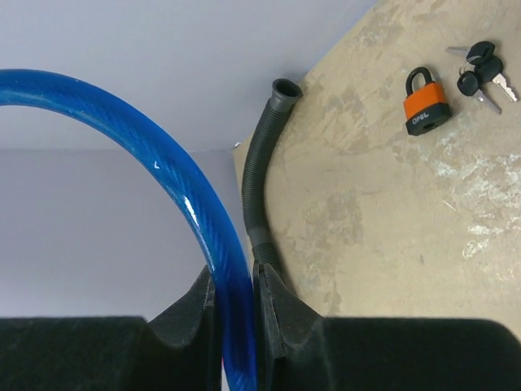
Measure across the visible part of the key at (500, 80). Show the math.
Real span ≈ 4.7 cm
Endpoints: (484, 62), (517, 99)
Apparent span = sqrt((517 - 484)^2 + (99 - 62)^2) = 50 px
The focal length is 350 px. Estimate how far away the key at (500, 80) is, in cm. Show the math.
Depth = focal length * real span / apparent span = 350 * 4.7 / 50 = 32.9 cm
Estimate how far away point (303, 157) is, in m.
0.625
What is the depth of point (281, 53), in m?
0.553
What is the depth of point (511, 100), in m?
0.320
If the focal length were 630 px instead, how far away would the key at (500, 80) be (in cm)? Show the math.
Depth = focal length * real span / apparent span = 630 * 4.7 / 50 = 59.2 cm
